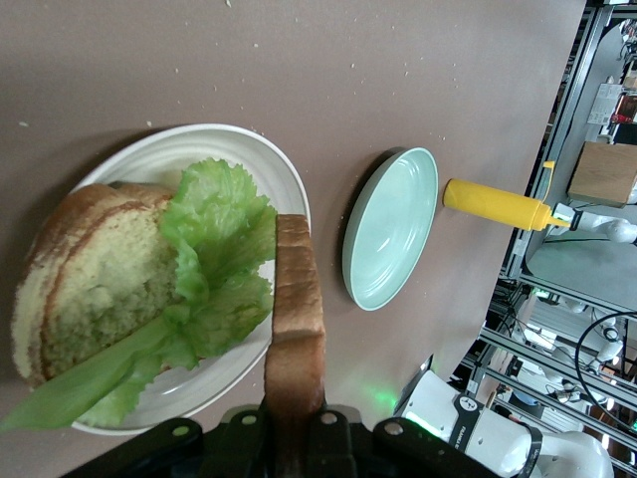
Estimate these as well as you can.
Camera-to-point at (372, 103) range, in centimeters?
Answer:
36.2 centimeters.
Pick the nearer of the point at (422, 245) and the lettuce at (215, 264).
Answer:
The lettuce at (215, 264).
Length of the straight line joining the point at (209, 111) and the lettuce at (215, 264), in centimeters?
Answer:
9.2 centimeters.
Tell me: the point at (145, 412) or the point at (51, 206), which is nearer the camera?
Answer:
The point at (51, 206).
